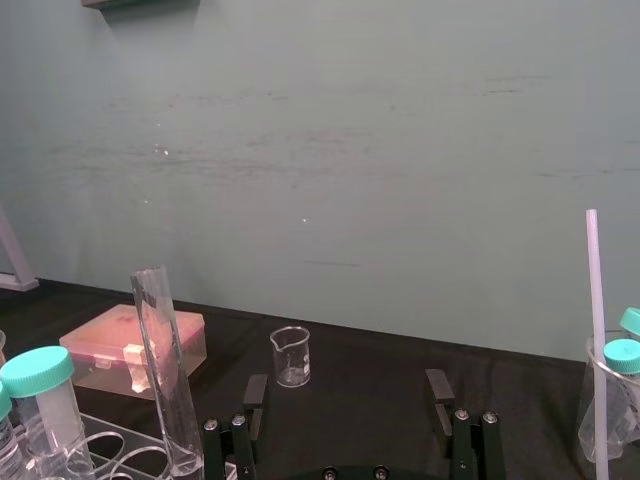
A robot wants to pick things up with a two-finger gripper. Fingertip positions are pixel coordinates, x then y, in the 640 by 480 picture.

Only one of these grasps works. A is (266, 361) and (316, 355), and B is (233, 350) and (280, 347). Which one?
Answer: A

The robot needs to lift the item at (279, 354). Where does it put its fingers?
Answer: [[262, 364], [321, 358]]

